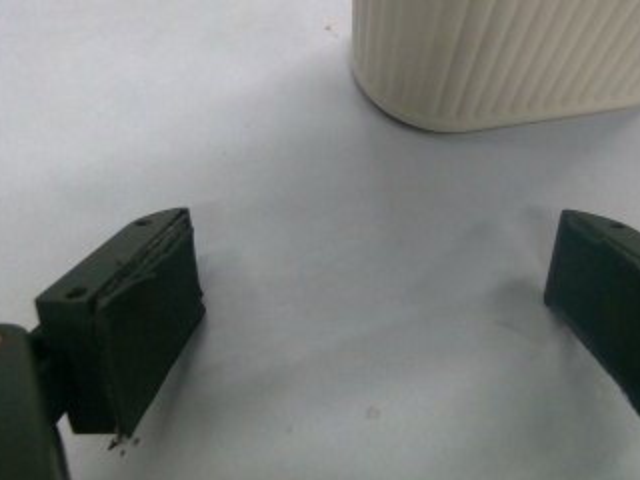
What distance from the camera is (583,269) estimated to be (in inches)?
2.92

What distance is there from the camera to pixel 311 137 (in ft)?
0.400

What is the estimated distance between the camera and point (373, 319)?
10.0 centimetres

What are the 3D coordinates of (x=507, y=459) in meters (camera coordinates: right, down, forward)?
(0.039, 0.045, 0.087)

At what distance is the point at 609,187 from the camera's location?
0.111m

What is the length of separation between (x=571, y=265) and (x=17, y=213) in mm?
131

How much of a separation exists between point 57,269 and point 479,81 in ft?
0.370

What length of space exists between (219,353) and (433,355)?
4.8cm

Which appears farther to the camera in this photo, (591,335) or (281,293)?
(281,293)

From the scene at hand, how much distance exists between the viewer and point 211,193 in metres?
0.116

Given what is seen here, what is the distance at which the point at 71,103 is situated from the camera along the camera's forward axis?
0.130 metres

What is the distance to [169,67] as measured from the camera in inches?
5.31

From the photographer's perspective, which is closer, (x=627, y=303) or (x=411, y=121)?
(x=627, y=303)

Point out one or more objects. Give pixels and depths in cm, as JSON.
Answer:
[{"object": "cream bottle", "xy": [523, 55], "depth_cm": 9.9}]

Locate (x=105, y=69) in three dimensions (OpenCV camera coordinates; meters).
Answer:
(-0.065, -0.052, 0.135)

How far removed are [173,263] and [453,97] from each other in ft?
0.255

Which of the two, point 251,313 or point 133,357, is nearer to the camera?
point 133,357

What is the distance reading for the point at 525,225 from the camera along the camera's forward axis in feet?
0.355
